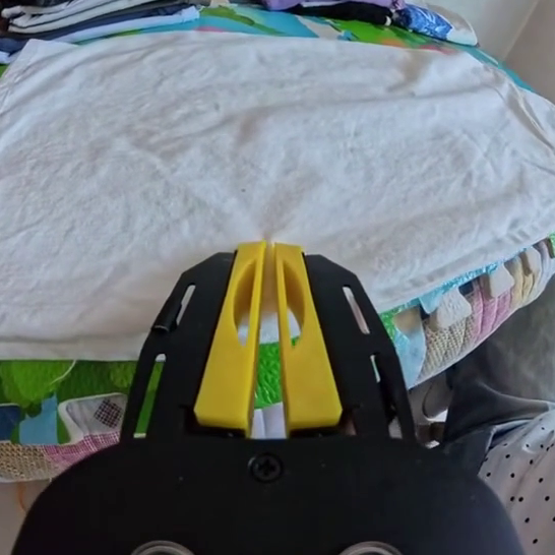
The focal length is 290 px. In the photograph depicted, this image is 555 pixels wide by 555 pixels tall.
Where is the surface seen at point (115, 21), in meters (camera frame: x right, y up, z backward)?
(-0.286, 0.434, -0.319)

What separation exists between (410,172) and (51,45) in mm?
516

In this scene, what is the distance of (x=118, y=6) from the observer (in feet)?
0.958

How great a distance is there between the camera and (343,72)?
313 mm

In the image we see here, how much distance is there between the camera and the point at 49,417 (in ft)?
0.449

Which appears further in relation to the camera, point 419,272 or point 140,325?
point 419,272

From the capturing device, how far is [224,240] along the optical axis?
0.192 meters

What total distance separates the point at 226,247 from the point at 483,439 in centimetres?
48.5

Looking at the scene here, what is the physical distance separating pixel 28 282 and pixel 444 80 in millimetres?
584

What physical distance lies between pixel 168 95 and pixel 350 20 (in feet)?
1.913

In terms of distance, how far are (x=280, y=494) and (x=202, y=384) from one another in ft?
0.112

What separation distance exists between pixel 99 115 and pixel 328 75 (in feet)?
0.910

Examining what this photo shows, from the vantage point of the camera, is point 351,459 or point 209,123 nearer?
point 351,459

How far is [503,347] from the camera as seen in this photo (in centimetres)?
46.0

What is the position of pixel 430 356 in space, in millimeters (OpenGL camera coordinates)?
(142, -76, -244)

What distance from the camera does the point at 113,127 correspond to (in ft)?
0.710

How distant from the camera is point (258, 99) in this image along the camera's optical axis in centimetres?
26.1

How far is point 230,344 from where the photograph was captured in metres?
0.081

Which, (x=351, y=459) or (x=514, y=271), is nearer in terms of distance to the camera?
(x=351, y=459)

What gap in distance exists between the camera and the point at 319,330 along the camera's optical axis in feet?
0.278

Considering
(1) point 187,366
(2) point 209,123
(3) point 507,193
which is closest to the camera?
(1) point 187,366

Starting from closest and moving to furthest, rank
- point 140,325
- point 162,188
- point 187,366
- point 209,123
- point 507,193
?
point 187,366 → point 140,325 → point 162,188 → point 209,123 → point 507,193

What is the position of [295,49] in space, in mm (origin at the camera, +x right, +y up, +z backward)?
(26, 309, -313)
